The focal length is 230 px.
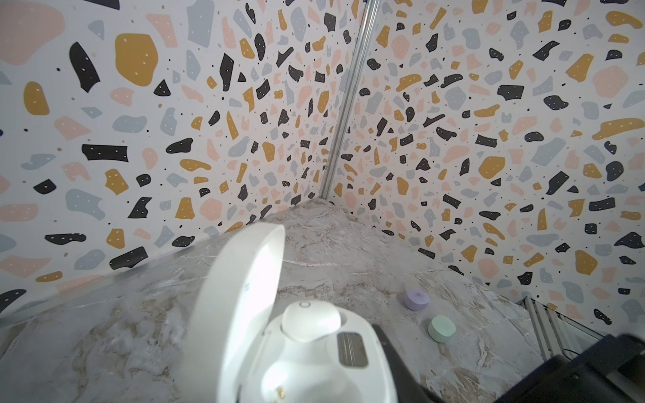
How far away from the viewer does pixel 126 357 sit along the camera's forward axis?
0.302 metres

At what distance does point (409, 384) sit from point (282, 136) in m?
0.636

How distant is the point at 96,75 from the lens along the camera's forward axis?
30.0 centimetres

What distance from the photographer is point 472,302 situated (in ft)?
1.924

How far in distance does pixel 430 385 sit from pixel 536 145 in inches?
24.66

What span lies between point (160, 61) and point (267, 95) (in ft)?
0.757

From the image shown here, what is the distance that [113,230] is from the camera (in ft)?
1.288

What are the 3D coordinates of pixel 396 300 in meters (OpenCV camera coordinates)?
(0.181, 0.189, 0.523)

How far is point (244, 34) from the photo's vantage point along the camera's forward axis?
1.425ft

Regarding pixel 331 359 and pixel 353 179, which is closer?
pixel 331 359

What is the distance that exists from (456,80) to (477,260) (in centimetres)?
51.9

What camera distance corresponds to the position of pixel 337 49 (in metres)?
0.672

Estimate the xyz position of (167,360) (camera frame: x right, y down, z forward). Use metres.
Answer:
(-0.207, 0.190, 0.310)

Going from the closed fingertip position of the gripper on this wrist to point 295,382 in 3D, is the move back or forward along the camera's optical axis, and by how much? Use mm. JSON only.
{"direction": "back", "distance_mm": 29}

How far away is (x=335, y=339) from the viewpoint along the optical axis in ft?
0.241

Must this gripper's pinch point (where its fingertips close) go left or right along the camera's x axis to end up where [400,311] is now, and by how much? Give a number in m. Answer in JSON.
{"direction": "right", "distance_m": 0.184}

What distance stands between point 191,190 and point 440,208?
2.383 ft

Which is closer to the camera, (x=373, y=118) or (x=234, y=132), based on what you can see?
(x=234, y=132)

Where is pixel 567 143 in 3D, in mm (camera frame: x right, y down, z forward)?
(627, -163, 568)

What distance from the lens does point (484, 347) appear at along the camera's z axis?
470 mm

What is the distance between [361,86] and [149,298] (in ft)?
2.655

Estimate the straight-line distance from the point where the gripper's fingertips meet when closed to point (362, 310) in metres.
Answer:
0.414

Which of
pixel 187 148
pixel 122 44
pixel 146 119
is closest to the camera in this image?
pixel 122 44

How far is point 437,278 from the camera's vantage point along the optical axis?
637mm

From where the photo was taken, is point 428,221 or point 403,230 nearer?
point 428,221

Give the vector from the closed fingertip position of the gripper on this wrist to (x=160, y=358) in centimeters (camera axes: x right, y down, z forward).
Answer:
(-21.7, 13.7, 21.7)

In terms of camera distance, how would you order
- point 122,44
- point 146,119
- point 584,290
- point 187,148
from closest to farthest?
point 122,44
point 146,119
point 187,148
point 584,290
